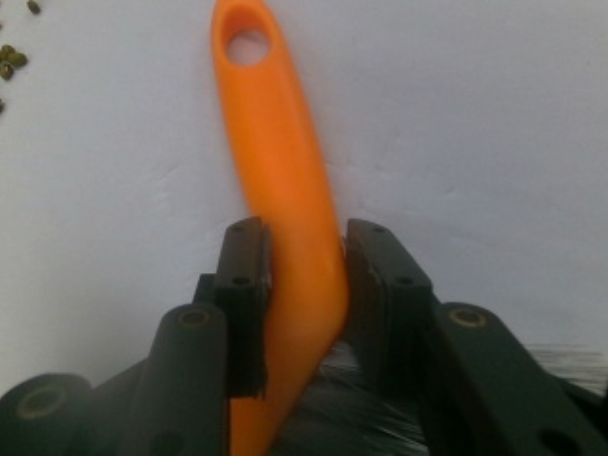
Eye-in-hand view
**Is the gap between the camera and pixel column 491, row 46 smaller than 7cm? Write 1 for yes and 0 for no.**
0

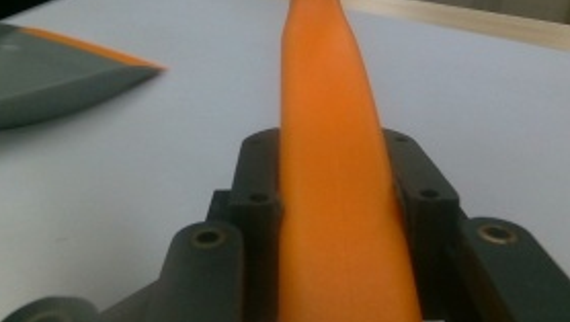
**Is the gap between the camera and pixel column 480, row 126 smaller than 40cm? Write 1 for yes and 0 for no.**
1

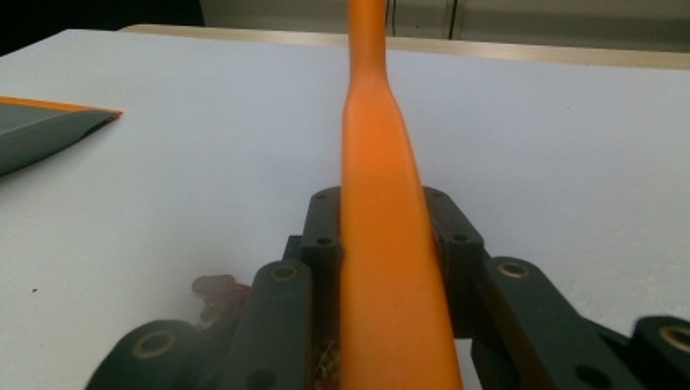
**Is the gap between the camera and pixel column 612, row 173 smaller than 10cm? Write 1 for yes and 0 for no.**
0

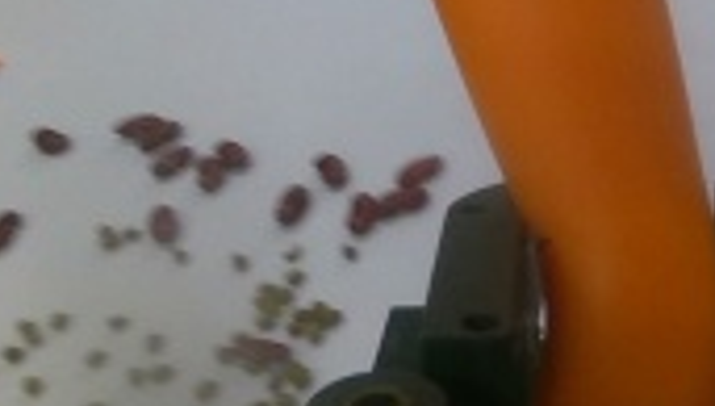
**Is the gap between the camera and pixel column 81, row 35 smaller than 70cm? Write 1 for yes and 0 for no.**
1

